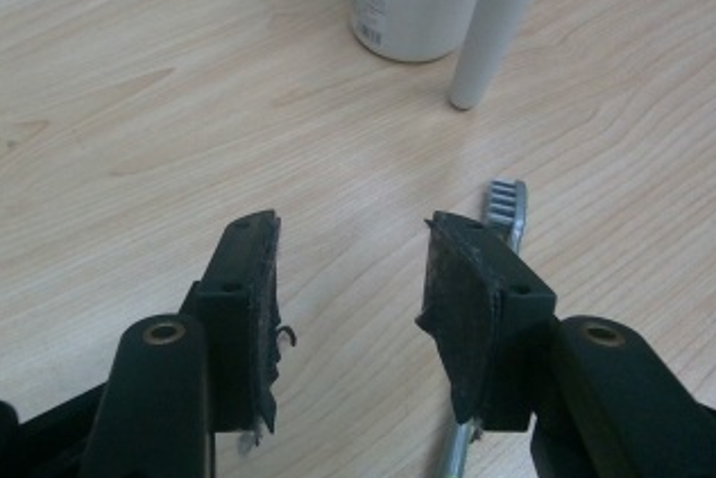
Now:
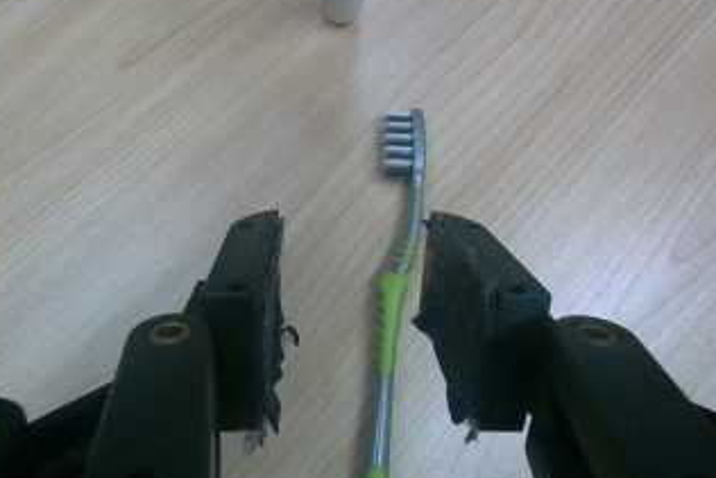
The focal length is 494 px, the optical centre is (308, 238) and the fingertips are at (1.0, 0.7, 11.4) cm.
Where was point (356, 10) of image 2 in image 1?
[476, 101]
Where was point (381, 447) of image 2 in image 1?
[457, 464]
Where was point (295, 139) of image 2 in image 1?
[409, 186]
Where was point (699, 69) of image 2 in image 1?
out of view
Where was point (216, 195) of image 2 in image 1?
[335, 215]
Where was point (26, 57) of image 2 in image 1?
[200, 84]
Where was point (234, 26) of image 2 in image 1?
[372, 94]
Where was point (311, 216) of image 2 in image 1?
[412, 252]
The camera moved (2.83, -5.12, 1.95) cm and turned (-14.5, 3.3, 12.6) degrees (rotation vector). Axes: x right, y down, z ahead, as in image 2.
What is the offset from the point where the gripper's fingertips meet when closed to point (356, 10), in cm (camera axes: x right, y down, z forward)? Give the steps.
Match in image 1: (476, 101)
Lens distortion: small
Without the rotation = (476, 101) rotated by (14.5, -3.3, -12.6) degrees = (411, -78)
Shift in y = -78 − 10 = -88 px
Pixels from centre = -78 − 238 = -316 px
Depth = (focal length × move down − pixels from centre × move ahead) / shift = (494 × (-5.12) − (-316) × 1.95) / (-88) = (-2529.28 − (-616.2)) / (-88) = -1913.08 / (-88) = 21.7 cm
Right of the camera = (x − centre x) × depth / focal length = (356 − 308) × 21.7 / 494 = 2.1 cm
Down from the camera = (y − centre y) × depth / focal length = (10 − 238) × 21.7 / 494 = -10.0 cm
Offset = (right, down, depth) − fingertips = (2.1, -10.0, 21.7) − (1.0, 0.7, 11.4) = (1.1, -10.7, 10.3) cm
Is that point where the fingertips would close? no
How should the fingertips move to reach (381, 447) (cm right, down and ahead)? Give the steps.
Match in image 1: (457, 464)
Lens distortion: small
Without the rotation = (457, 464) rotated by (14.5, -3.3, -12.6) degrees = (446, 294)
Shift in y = 294 − 447 = -153 px
Pixels from centre = 294 − 238 = 56 px
Depth = (focal length × move down − pixels from centre × move ahead) / shift = (494 × (-5.12) − 56 × 1.95) / (-153) = (-2529.28 − 109.2) / (-153) = -2638.48 / (-153) = 17.2 cm
Right of the camera = (x − centre x) × depth / focal length = (381 − 308) × 17.2 / 494 = 2.5 cm
Down from the camera = (y − centre y) × depth / focal length = (447 − 238) × 17.2 / 494 = 7.3 cm
Offset = (right, down, depth) − fingertips = (2.5, 7.3, 17.2) − (1.0, 0.7, 11.4) = (1.5, 6.6, 5.8) cm
Is that point where the fingertips would close? no
